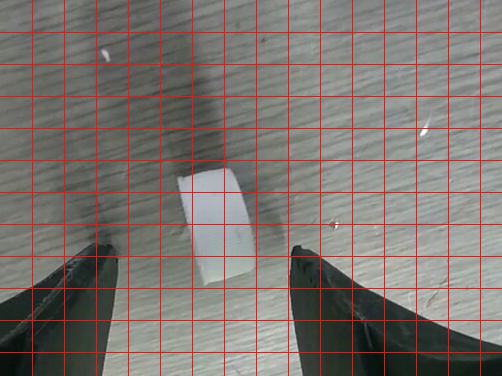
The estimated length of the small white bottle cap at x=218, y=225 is 32 mm.
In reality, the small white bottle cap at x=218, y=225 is 17 mm wide.
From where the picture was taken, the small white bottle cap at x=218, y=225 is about 135 mm away.
